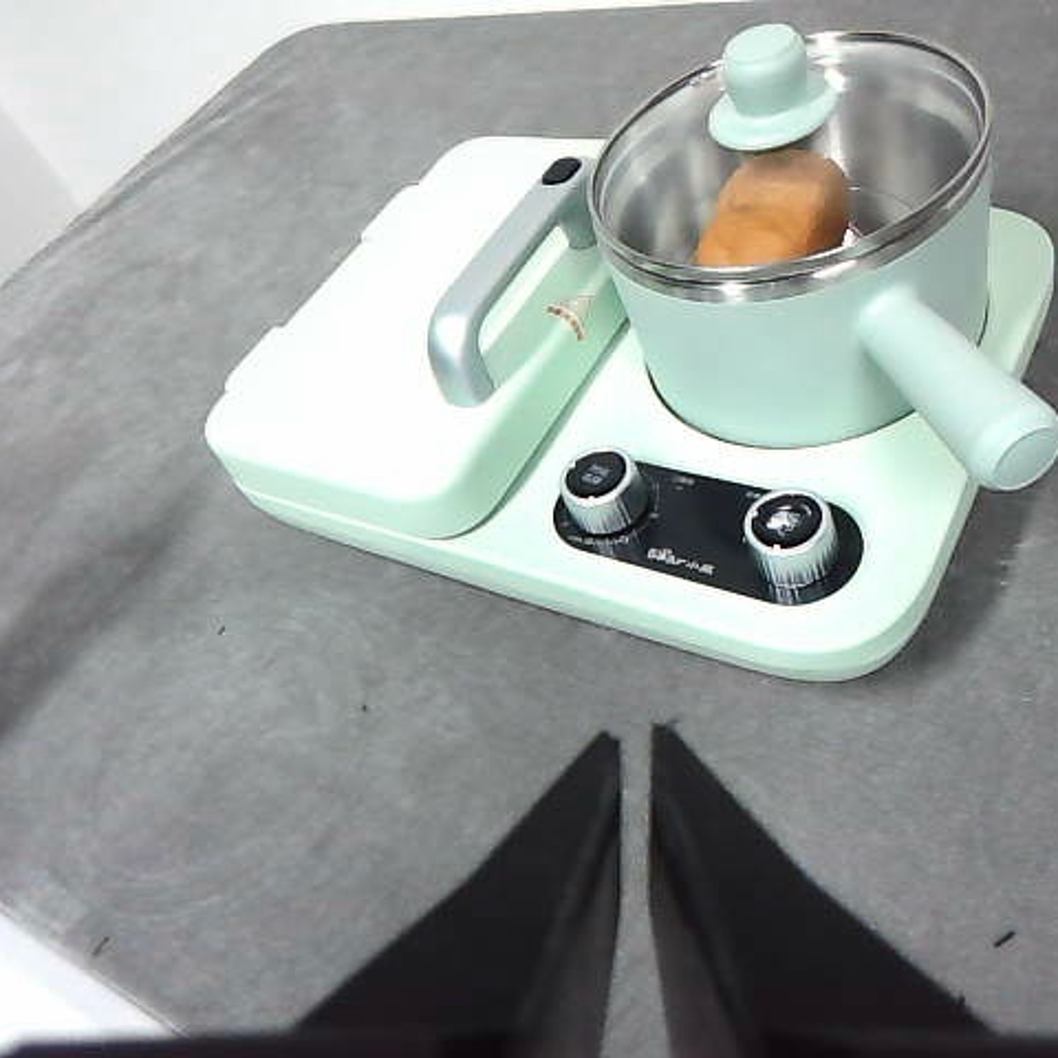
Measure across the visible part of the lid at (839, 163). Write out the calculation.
Physical size ≈ 14.9 cm
Edges: (598, 163), (986, 163)
Size in the image = 986 - 598 = 388 px
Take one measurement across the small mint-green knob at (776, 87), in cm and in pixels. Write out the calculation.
Physical size ≈ 3.9 cm
Edges: (726, 87), (829, 87)
Size in the image = 829 - 726 = 103 px
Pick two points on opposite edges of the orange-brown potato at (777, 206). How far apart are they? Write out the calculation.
Physical size ≈ 5.3 cm
Edges: (715, 215), (848, 196)
Size in the image = √((848 - 715)² + (215 - 196)²) = 134 px
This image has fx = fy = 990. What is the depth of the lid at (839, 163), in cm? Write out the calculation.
Depth = focal length · physical size / size in the image = 990 · 14.9 / 388 = 38.0 cm
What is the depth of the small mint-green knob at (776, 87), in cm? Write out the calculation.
Depth = focal length · physical size / size in the image = 990 · 3.9 / 103 = 37.5 cm
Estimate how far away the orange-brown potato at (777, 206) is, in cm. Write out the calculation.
Depth = focal length · physical size / size in the image = 990 · 5.3 / 134 = 39.2 cm
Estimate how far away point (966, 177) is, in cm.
34.9
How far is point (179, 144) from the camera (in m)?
0.906
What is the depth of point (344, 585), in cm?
50.7
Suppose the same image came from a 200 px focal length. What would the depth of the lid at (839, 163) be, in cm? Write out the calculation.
Depth = focal length · physical size / size in the image = 200 · 14.9 / 388 = 7.7 cm
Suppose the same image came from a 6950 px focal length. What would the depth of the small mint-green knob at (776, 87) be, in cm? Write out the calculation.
Depth = focal length · physical size / size in the image = 6950 · 3.9 / 103 = 263.2 cm
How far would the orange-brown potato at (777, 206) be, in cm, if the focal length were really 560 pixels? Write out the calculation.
Depth = focal length · physical size / size in the image = 560 · 5.3 / 134 = 22.1 cm
